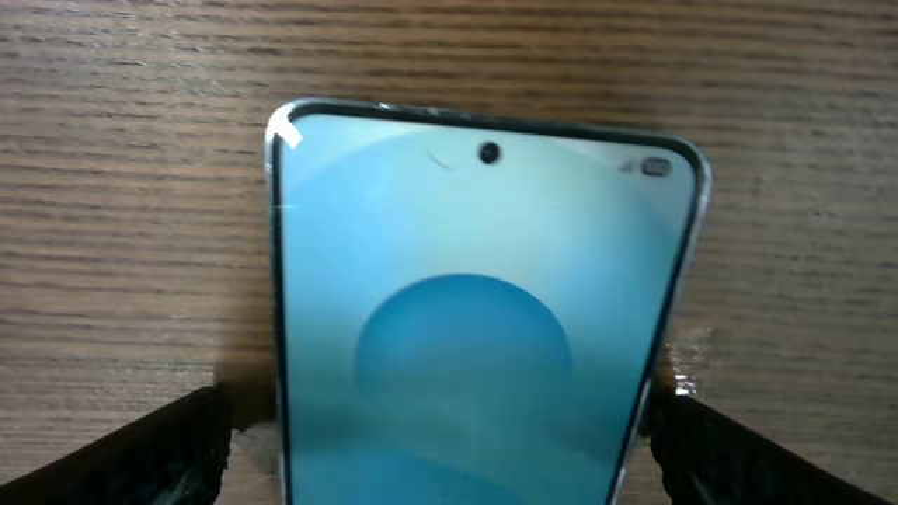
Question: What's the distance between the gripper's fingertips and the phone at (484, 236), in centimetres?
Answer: It measures 4.2 cm.

